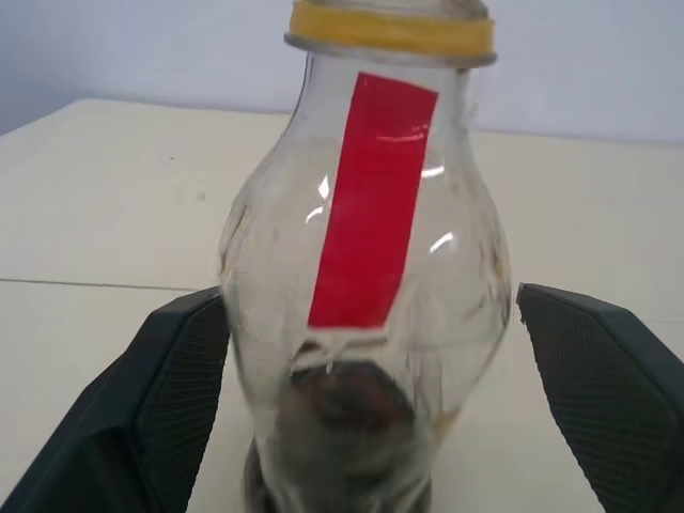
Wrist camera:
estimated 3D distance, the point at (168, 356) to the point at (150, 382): 0.005 m
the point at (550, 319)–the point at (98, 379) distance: 0.084 m
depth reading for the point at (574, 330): 0.080 m
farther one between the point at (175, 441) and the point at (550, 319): the point at (550, 319)
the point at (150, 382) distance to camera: 0.062 m
